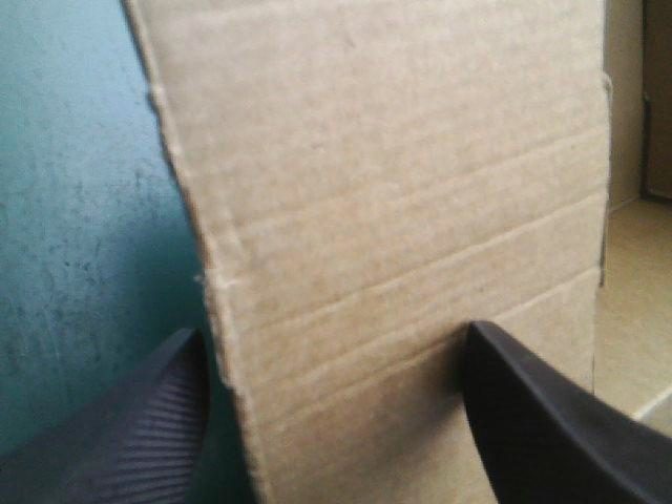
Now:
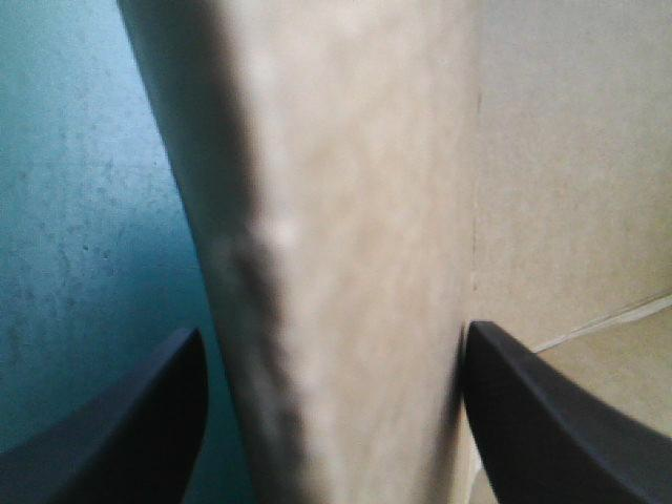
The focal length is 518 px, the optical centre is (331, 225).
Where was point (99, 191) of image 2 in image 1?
[72, 211]
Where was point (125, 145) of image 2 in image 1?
[91, 167]
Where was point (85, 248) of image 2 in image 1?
[66, 263]
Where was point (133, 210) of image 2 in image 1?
[107, 225]
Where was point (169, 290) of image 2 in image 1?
[149, 292]
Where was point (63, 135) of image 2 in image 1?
[33, 166]
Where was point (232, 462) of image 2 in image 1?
[227, 440]
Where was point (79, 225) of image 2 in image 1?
[58, 244]
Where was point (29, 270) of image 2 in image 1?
[18, 289]
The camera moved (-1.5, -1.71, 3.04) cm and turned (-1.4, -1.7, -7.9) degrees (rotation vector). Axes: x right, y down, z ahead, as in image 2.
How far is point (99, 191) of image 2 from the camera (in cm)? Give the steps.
Match in image 1: (72, 211)
Lens distortion: small
With the camera's turn undone = (72, 211) rotated by (1.4, 1.7, 7.9) degrees = (96, 165)
Shift in y = 165 - 191 = -26 px
Pixels from centre = 165 - 225 = -60 px
Depth = (focal length × move down - pixels from centre × move ahead) / shift = (518 × (-1.71) - (-60) × 3.04) / (-26) = (-885.78 - (-182.4)) / (-26) = -703.38 / (-26) = 27.1 cm
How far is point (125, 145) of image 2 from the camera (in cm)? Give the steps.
Match in image 1: (91, 167)
Lens distortion: small
With the camera's turn undone = (91, 167) rotated by (1.4, 1.7, 7.9) degrees = (119, 124)
Shift in y = 124 - 145 = -21 px
Pixels from centre = 124 - 225 = -101 px
Depth = (focal length × move down - pixels from centre × move ahead) / shift = (518 × (-1.71) - (-101) × 3.04) / (-21) = (-885.78 - (-307.04)) / (-21) = -578.74 / (-21) = 27.6 cm
